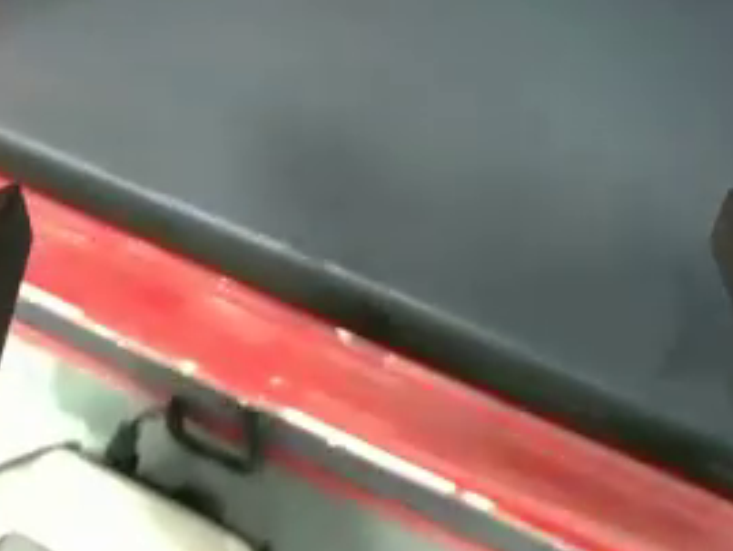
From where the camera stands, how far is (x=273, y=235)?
0.202 m

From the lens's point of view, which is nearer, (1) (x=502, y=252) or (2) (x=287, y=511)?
(1) (x=502, y=252)

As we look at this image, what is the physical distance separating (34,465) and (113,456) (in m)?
0.093

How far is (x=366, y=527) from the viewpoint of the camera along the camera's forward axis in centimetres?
102.3

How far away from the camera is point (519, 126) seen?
20.3 cm

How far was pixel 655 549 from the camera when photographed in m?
0.199

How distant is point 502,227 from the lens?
0.197 metres

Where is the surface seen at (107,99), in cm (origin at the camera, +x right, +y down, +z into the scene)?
(-6.4, -4.3, 21.7)

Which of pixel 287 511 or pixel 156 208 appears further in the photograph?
pixel 287 511

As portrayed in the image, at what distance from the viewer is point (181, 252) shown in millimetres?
207

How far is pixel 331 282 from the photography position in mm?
198

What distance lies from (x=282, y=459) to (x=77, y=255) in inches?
33.81

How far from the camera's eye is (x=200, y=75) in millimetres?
216

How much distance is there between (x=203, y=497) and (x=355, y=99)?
919mm

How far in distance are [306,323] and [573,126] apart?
0.073 m

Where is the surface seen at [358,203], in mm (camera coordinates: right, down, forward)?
(-2, -16, 202)

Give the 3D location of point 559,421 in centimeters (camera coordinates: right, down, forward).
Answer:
(3.9, 3.0, 18.9)

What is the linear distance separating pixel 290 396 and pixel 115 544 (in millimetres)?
801

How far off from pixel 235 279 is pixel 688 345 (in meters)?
0.096

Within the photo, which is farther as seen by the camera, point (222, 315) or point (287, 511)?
point (287, 511)

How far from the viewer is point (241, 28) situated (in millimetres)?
218
